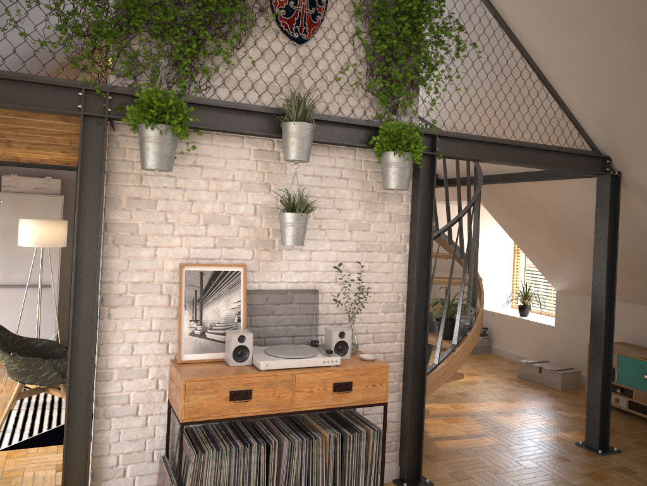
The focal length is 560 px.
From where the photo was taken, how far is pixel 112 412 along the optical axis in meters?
3.24

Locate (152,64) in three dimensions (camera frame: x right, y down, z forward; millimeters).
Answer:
(-969, -874, 3174)

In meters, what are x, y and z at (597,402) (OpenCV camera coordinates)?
(2.33, 1.56, 4.75)

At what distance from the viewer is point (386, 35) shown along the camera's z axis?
3.96m

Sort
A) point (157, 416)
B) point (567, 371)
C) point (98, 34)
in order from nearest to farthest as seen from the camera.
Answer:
point (98, 34), point (157, 416), point (567, 371)

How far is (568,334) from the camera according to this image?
7157mm

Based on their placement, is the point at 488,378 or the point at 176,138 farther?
the point at 488,378

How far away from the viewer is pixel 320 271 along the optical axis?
377cm

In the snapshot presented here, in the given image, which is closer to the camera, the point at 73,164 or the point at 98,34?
the point at 98,34

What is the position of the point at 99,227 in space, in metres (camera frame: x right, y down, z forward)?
(-1.25, 0.05, 3.14)

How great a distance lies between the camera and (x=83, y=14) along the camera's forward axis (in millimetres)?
3094

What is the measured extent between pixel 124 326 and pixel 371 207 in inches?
70.1

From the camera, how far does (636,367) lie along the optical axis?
564 centimetres

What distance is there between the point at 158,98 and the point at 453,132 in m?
2.17

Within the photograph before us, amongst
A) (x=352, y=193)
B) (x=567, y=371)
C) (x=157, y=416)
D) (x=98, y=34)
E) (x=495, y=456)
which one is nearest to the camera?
(x=98, y=34)

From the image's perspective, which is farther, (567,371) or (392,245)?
(567,371)

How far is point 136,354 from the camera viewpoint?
3.29 m

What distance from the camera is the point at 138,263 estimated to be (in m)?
3.29

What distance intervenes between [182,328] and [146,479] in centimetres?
92

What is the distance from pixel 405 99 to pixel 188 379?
2.36m

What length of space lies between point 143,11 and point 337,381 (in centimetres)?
241

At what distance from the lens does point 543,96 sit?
4.71 metres

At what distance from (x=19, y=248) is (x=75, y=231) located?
14.1ft
